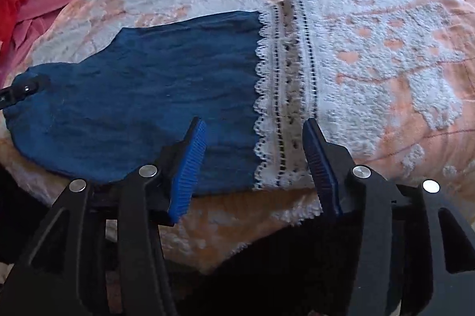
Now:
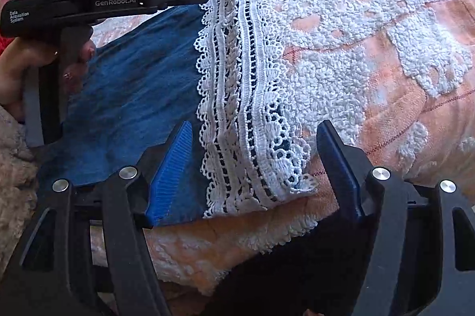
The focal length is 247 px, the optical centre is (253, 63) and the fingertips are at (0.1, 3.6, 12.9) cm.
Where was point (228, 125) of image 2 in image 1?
[291, 120]
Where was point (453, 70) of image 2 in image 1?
[447, 114]
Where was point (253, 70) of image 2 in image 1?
[314, 83]
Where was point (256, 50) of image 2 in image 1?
[315, 68]
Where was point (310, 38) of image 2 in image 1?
[350, 68]
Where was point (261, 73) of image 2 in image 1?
[320, 87]
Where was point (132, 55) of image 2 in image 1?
[183, 44]
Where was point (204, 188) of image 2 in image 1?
[254, 166]
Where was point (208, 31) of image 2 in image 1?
[268, 43]
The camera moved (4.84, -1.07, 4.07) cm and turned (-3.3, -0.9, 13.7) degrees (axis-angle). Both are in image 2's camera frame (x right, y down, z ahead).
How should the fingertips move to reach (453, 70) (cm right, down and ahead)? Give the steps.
Same point in image 1: (447, 114)
Lens distortion: too large to triangulate
Depth by eye ≈ 11.1 cm
Right of the camera ≈ 11.8 cm
Down from the camera ≈ 0.5 cm
From the fingertips = (right, down, depth) - fingertips = (11.8, 0.5, 11.1) - (0.1, 3.6, 12.9) = (11.7, -3.1, -1.8) cm
Would closing now pinch that exact spot? no
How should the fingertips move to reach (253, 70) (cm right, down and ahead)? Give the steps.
Same point in image 1: (314, 83)
Lens distortion: small
Corrected for the turn = (314, 83) rotated by (3.3, 0.9, -13.7) degrees = (319, 53)
Shift in x = 319 - 253 = 66 px
Pixels from centre = 319 - 253 = 66 px
Depth = (focal length × move right - pixels from centre × move ahead) / shift = (247 × 4.84 - 66 × 4.07) / 66 = (1195.48 - 268.62) / 66 = 926.86 / 66 = 14.0 cm
Right of the camera = (x - centre x) × depth / focal length = (253 - 253) × 14.0 / 247 = 0.0 cm
Down from the camera = (y - centre y) × depth / focal length = (70 - 63) × 14.0 / 247 = 0.4 cm
From the fingertips = (right, down, depth) - fingertips = (0.0, 0.4, 14.0) - (0.1, 3.6, 12.9) = (-0.1, -3.2, 1.1) cm
Would closing now pinch that exact spot? no
